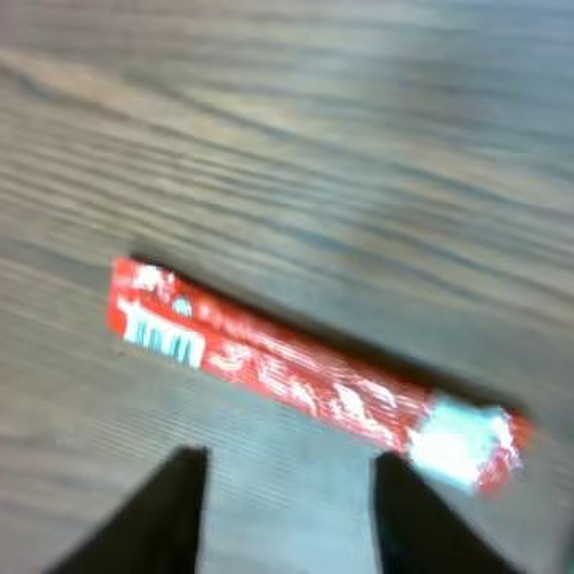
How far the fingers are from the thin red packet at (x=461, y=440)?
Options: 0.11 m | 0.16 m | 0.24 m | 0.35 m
0.11 m
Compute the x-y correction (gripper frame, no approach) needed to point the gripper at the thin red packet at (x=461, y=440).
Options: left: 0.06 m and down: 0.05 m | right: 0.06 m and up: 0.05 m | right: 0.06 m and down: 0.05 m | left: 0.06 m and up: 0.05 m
right: 0.06 m and down: 0.05 m
